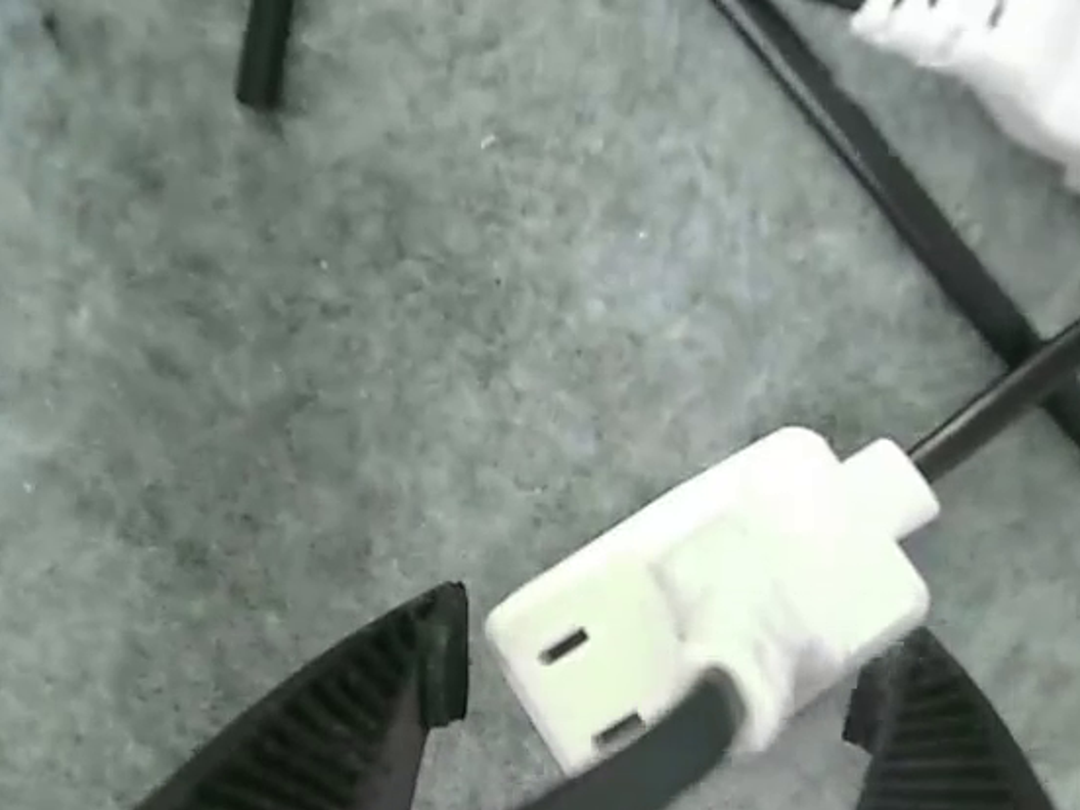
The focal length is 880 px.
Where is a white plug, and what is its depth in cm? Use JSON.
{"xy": [666, 601], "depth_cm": 10.9}
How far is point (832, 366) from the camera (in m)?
0.119
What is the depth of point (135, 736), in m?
0.138
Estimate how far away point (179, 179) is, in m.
0.118
